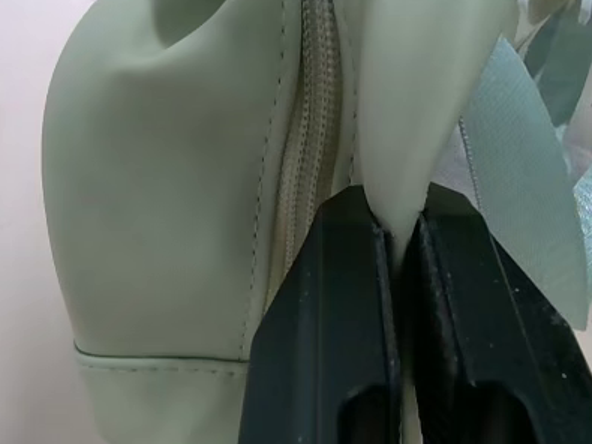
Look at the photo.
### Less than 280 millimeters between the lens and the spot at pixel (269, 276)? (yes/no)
yes

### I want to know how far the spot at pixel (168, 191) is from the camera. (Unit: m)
Roughly 0.109 meters from the viewpoint.

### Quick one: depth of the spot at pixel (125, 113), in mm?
About 104 millimeters from the camera.

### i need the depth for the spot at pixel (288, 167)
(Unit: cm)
Roughly 10.1 centimeters from the viewpoint.

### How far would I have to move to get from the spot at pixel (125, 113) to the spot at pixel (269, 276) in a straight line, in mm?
~39 millimeters

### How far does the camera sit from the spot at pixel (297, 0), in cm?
8.6 centimeters, roughly.

